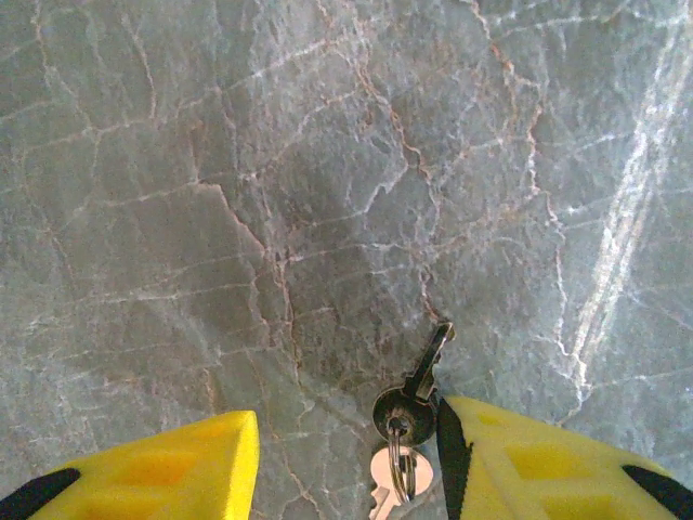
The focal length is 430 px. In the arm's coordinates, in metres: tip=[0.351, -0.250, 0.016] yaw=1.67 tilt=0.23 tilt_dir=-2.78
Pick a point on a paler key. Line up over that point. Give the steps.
Paler key: at (382, 468)
Spot straight below the gripper: (347, 410)
Gap right in the image: about 0.009 m
Gap up in the image: about -0.015 m
Image right, in the arm's axes = (cos(yaw), sin(yaw)) = (cos(1.67), sin(1.67)) = (-0.099, 0.995)
Image up, in the arm's axes = (-sin(yaw), cos(yaw)) = (-0.995, -0.099)
Move = gap right * image right + gap up * image up = 0.009 * (-0.099, 0.995) + (-0.015) * (-0.995, -0.099) = (0.014, 0.010) m
Target = tip + move = (0.351, -0.250) + (0.014, 0.010) = (0.365, -0.240) m
Distance to move = sqrt(0.014^2 + 0.010^2) = 0.017 m
Lined up before moving (within 0.02 m)? 0.017 < 0.02, so yes
